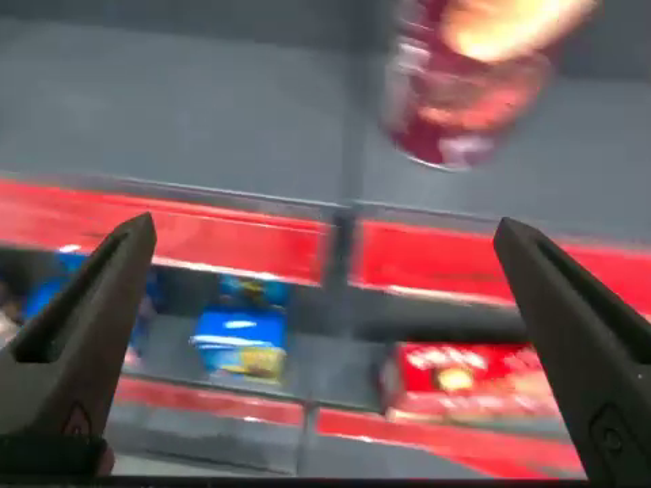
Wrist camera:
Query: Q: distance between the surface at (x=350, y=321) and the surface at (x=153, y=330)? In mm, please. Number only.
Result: 265
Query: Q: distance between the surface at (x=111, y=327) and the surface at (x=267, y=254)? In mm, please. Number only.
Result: 159
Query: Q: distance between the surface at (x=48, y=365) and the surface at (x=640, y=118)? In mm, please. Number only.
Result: 330
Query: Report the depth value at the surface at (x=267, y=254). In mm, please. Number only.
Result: 247
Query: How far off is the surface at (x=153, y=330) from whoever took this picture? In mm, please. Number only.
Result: 579
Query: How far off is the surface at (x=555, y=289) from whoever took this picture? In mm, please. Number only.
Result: 98
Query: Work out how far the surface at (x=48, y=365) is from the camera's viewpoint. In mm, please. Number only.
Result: 71
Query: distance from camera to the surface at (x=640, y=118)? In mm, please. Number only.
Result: 279
